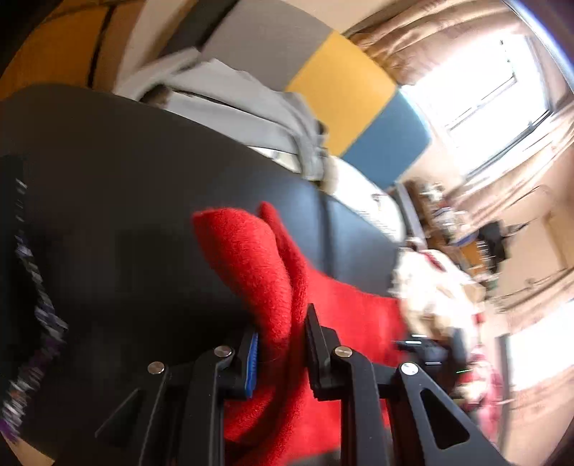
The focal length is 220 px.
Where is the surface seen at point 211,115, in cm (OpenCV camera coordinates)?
(-18.0, -34.4, 46.9)

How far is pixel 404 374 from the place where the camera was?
6.3 cm

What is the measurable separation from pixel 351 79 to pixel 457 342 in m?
0.909

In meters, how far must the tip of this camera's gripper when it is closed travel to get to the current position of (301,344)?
0.030

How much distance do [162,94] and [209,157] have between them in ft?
1.083

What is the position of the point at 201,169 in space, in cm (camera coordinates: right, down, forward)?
(-12.0, -12.0, 29.8)

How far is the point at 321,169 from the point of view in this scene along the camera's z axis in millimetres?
793

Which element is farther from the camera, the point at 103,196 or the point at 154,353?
the point at 103,196

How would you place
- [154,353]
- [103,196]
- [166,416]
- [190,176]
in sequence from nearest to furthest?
[166,416] < [154,353] < [103,196] < [190,176]

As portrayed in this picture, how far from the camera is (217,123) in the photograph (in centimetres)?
47.9

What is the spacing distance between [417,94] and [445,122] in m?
0.322

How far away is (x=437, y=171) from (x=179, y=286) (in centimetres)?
173.9

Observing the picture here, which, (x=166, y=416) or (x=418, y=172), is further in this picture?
(x=418, y=172)

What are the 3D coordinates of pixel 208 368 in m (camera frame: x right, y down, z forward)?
(-0.027, 0.044, 0.069)

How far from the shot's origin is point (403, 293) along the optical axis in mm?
456

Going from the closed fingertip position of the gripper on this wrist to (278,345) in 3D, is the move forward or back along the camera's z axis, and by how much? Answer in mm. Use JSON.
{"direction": "back", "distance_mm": 27}

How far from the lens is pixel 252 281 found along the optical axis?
0.373 feet

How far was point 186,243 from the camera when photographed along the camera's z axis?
0.780 ft

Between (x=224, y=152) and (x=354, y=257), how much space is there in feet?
1.038

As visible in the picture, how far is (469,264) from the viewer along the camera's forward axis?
1.672 metres

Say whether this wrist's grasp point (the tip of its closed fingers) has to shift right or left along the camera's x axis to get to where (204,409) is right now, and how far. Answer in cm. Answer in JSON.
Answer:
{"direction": "left", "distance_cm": 2.3}

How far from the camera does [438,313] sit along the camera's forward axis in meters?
0.432

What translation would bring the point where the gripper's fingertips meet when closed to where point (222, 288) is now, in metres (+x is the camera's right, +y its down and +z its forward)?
(-0.067, 0.009, 0.110)

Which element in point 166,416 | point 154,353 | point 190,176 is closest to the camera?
point 166,416

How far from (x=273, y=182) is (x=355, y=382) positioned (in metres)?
0.359

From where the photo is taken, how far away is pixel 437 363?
0.933 ft

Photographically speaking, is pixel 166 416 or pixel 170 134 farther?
pixel 170 134
